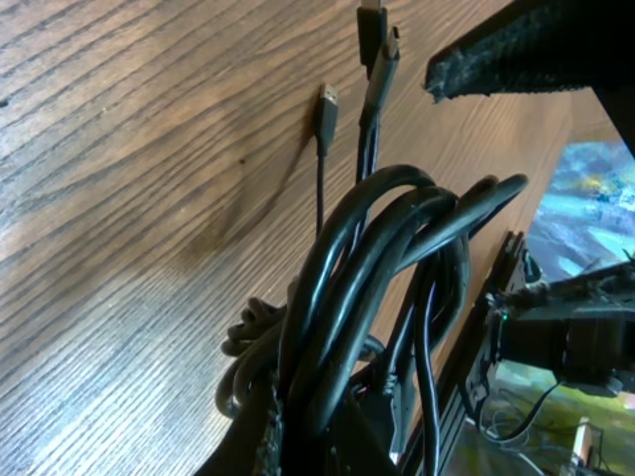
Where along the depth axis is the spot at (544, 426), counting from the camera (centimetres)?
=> Maybe 145.0 centimetres.
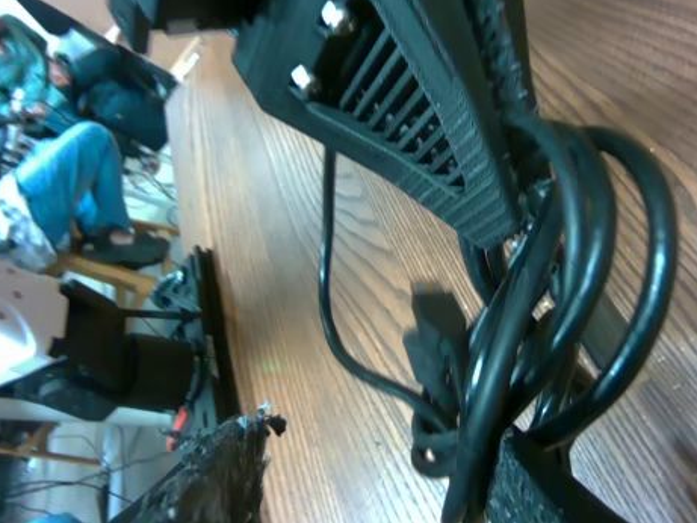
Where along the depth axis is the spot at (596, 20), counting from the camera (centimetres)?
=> Maybe 28.4 centimetres.
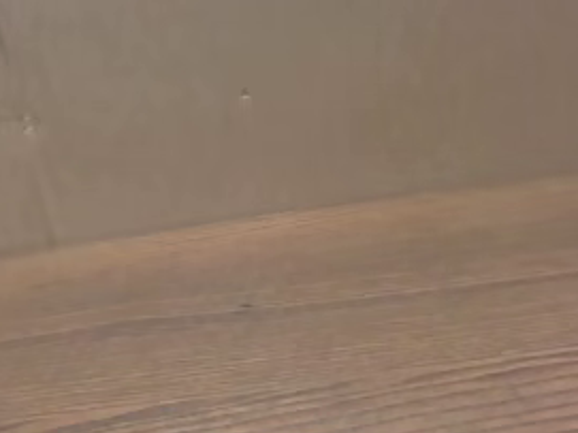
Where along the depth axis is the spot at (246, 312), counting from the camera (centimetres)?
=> Maybe 48.9 centimetres.
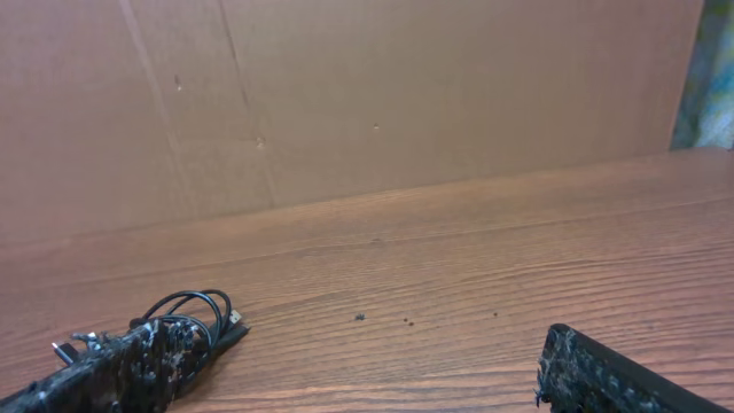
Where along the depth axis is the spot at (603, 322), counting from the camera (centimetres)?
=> Maybe 31.5 centimetres.
